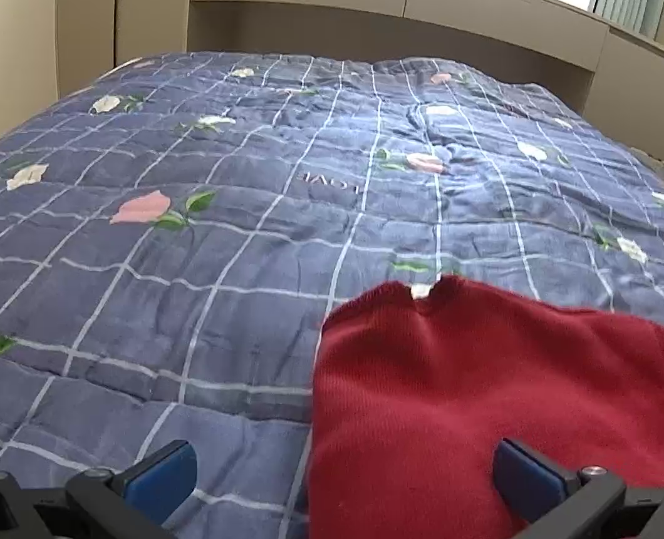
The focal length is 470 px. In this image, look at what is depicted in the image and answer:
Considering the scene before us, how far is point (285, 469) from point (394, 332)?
74 millimetres

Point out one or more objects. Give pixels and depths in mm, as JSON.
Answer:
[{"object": "blue floral quilt", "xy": [103, 288], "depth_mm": 256}]

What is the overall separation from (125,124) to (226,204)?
25.9 centimetres

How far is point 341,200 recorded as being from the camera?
0.396 m

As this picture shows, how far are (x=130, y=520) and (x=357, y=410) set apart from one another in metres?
0.101

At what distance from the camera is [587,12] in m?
1.214

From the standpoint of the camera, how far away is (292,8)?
1.532 m

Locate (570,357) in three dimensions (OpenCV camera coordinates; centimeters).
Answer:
(10.9, 3.8, 19.0)

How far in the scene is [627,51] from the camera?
1.240 meters

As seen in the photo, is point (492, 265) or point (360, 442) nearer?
point (360, 442)

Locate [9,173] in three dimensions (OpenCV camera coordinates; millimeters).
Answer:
(-332, -112, 389)

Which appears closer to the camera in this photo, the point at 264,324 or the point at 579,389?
the point at 579,389

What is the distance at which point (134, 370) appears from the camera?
0.702 ft

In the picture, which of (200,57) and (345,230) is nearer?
(345,230)

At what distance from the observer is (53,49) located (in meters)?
1.390

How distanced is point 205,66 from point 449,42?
100.1cm

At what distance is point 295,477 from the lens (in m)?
0.178

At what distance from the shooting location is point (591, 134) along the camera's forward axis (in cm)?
75.1
